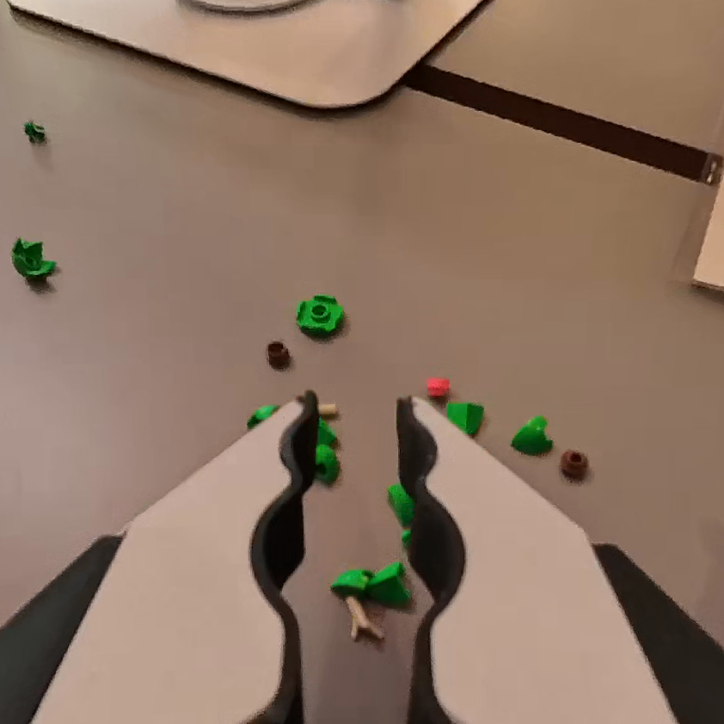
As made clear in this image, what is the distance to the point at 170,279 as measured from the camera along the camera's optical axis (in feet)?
0.833

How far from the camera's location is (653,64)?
0.340 meters

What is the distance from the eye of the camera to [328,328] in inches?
9.10

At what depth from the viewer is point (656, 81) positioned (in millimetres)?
332

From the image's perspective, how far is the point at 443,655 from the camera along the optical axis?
0.241 ft

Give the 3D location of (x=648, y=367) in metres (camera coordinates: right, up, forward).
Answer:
(0.091, -0.004, 0.223)

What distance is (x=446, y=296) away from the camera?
24.6 cm

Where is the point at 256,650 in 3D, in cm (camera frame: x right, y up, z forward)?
(-1.2, -3.3, 7.3)

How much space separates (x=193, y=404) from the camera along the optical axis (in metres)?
0.216

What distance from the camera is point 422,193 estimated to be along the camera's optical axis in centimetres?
28.3

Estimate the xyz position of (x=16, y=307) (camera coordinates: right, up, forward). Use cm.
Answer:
(-12.0, 1.6, 24.5)

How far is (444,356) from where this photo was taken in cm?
22.8
